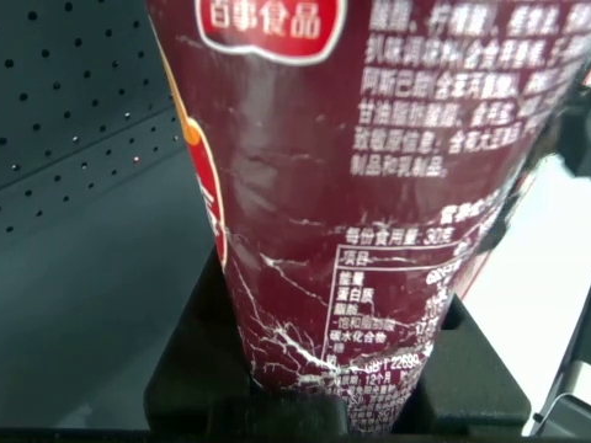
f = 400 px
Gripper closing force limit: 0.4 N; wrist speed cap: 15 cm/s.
How far does the point at (32, 307) lie from the point of view of this shot? Give it in inches. No need to be exact. 12
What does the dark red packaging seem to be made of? It seems to be made of thin, glossy plastic film.
What's farther from the viewpoint: the spot at pixel (574, 353) or the spot at pixel (111, 158)? spot at pixel (574, 353)
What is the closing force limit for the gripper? 0.4 N
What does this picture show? A close-up of a creased dark red snack bag with white Chinese text, held at its lower end by a black gripper, with a grey perforated panel behind it.
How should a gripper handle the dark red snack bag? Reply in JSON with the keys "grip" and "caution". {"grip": "close gently and hold the bag steadily", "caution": "avoid squeezing hard, as the contents may crush or the bag may burst"}
